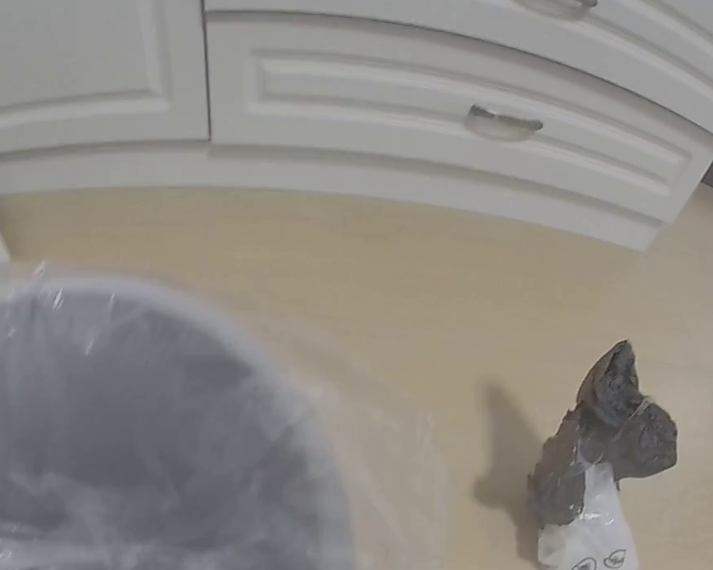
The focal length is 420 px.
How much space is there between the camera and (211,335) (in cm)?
16.1

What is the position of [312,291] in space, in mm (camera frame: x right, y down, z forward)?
(-52, 8, 531)

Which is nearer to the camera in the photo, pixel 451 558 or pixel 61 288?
pixel 61 288

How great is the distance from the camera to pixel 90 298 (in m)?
0.16

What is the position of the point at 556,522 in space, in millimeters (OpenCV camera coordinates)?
(188, 189, 340)

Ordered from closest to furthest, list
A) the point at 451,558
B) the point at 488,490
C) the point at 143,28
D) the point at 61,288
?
1. the point at 61,288
2. the point at 451,558
3. the point at 488,490
4. the point at 143,28

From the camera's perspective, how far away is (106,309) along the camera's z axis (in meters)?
0.17

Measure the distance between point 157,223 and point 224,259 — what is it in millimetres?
127

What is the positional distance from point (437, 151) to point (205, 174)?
13.38 inches

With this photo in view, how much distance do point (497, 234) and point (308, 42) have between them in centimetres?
39.5

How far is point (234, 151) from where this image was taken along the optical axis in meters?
0.62

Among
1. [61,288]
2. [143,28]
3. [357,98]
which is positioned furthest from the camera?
[357,98]

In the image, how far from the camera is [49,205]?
1.856ft

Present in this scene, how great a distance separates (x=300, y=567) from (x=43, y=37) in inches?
25.22

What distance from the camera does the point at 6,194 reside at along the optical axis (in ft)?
1.88

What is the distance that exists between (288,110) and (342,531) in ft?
1.85

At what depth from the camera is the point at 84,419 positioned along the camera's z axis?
0.20 m

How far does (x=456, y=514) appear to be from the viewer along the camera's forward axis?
0.37 metres

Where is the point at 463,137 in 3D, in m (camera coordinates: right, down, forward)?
(0.156, -0.209, 0.638)

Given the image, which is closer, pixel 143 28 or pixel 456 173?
pixel 143 28

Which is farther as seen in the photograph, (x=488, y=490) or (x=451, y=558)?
(x=488, y=490)

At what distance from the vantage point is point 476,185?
70.8 centimetres

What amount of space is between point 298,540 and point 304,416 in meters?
0.04
